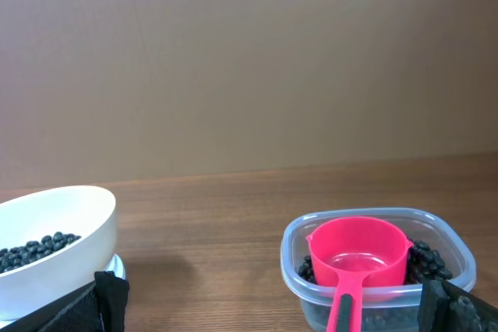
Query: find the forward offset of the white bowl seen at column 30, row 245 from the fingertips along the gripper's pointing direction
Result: 22.6cm
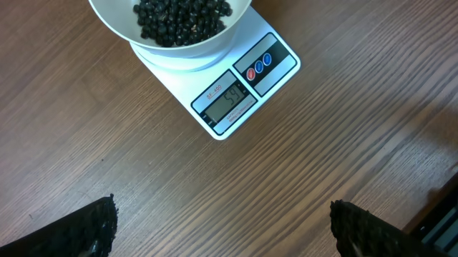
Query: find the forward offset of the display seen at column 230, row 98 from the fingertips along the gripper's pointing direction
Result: 21.0cm
